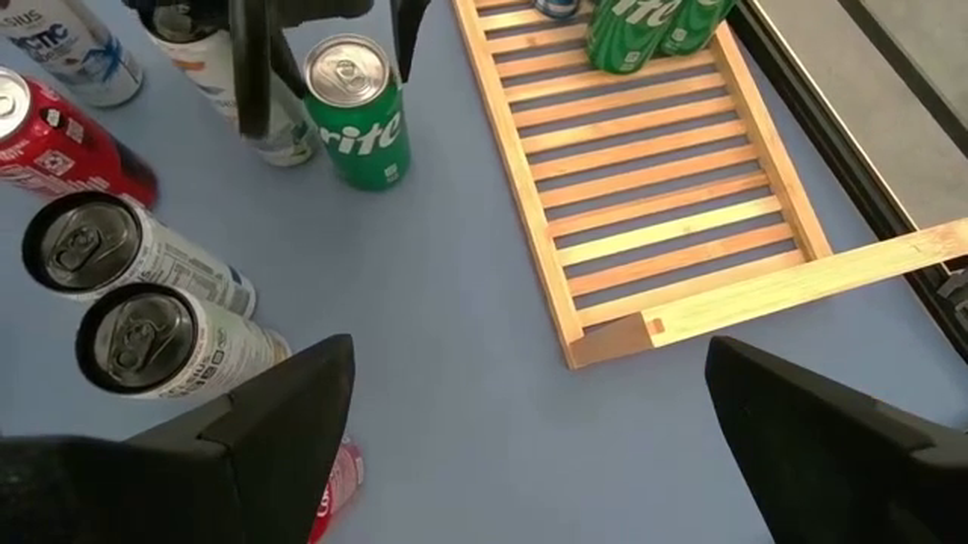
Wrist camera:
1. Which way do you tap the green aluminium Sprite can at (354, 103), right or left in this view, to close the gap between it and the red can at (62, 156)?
left
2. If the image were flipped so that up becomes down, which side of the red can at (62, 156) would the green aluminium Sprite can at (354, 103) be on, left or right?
right
